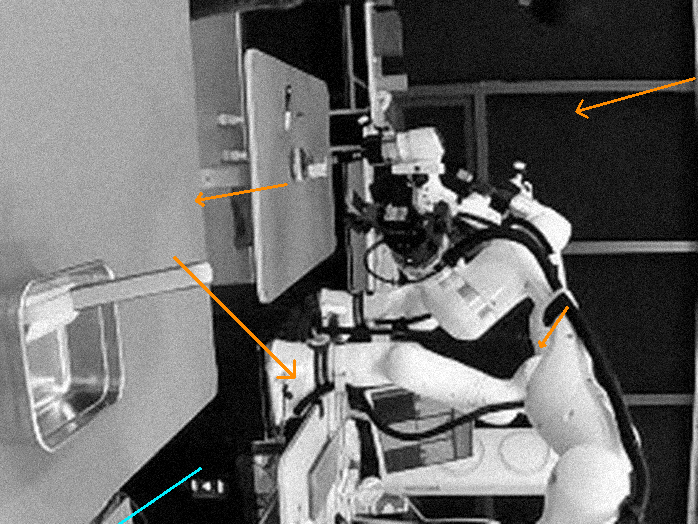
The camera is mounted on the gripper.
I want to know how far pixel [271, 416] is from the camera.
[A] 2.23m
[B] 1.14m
A
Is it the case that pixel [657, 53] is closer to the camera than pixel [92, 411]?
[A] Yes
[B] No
B
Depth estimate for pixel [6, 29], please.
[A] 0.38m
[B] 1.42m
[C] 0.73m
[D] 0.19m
C
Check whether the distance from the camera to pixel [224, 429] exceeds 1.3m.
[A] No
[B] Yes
B
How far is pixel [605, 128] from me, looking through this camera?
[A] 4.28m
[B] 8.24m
A
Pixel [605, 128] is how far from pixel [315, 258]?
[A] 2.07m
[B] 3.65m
A
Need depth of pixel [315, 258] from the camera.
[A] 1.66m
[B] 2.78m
B
